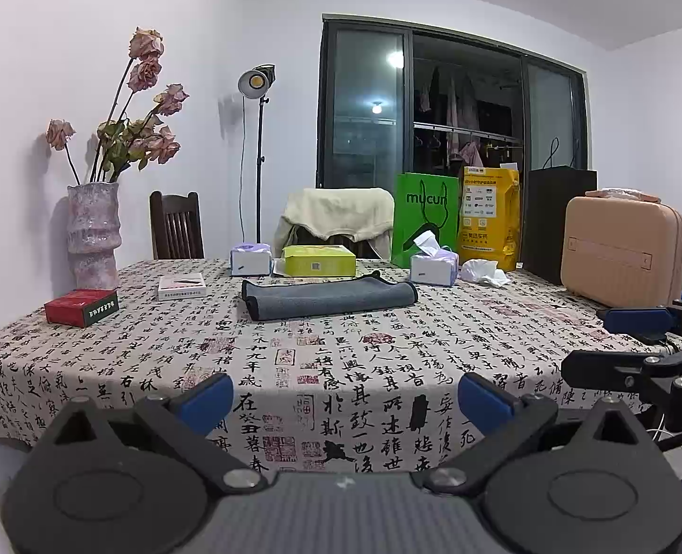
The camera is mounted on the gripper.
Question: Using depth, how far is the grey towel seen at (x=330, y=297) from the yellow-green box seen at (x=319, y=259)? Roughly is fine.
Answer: 29 centimetres.

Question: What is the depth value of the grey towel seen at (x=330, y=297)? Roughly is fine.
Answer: 58 centimetres.

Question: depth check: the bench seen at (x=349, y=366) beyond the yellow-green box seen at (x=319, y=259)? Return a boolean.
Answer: False

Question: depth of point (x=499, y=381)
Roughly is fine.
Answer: 36 centimetres.

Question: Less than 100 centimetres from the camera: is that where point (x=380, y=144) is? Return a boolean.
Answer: False

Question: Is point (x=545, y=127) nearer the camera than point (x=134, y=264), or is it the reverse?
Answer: Point (x=134, y=264).

